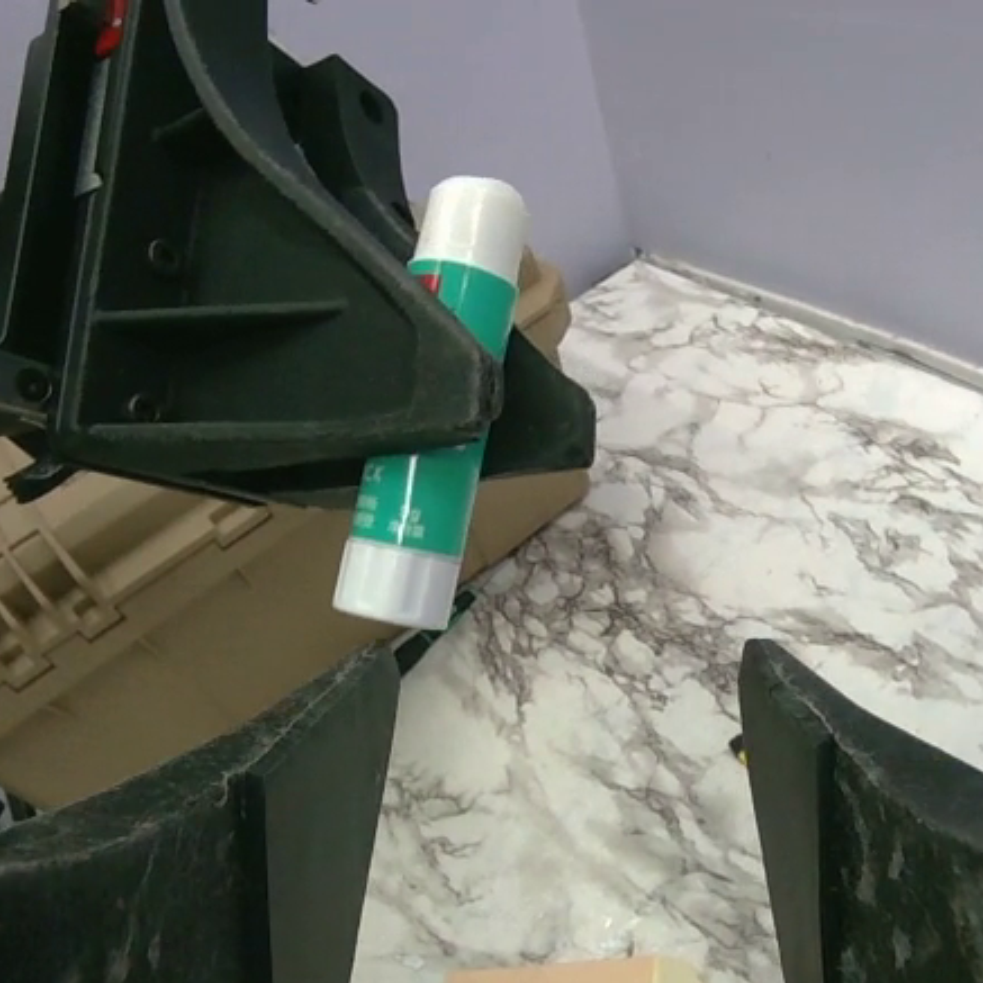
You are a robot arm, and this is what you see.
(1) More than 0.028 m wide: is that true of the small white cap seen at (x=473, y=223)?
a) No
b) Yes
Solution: a
